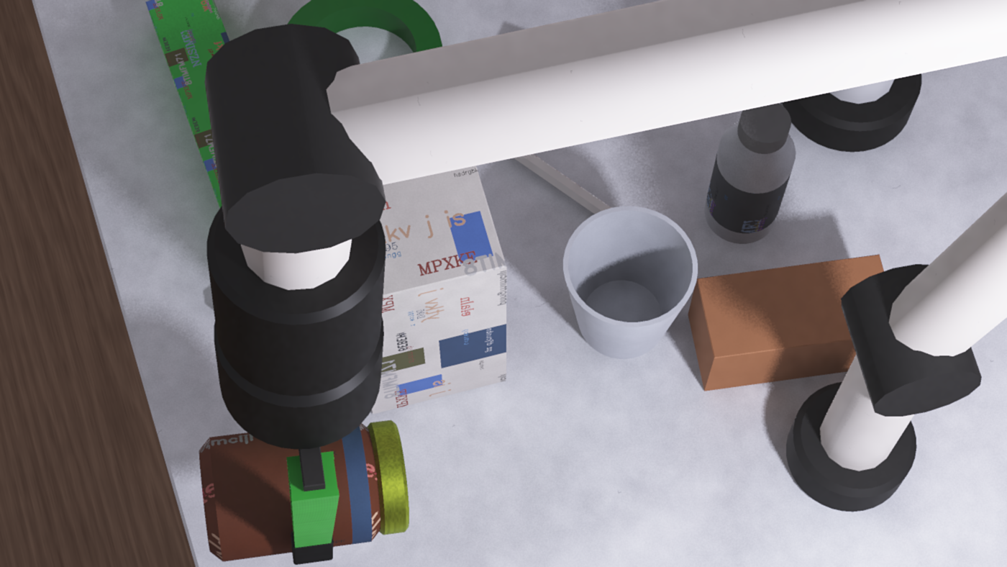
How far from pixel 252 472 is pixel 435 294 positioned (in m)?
0.138

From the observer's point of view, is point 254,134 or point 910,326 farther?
point 910,326

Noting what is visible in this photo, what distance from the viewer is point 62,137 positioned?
214.4 centimetres

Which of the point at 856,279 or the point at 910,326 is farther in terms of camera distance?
the point at 856,279

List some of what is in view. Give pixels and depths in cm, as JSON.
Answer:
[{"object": "block", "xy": [775, 322], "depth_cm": 97.5}, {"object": "box", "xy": [441, 291], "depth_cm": 87.5}]

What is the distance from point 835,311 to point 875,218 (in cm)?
11.4

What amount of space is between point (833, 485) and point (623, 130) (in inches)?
17.74

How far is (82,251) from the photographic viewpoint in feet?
6.799

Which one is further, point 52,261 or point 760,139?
point 52,261

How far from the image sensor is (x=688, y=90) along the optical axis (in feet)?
1.803

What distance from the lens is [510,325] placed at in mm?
1033

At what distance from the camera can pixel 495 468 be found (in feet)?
3.255

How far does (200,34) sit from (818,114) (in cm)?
41.1

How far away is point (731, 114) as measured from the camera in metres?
1.100

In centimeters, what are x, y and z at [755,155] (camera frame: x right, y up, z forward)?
(15.0, 7.6, 97.3)

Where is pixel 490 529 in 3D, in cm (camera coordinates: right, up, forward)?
(-0.8, -14.7, 97.5)

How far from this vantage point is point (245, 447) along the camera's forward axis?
0.832 metres

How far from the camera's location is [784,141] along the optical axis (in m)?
0.967
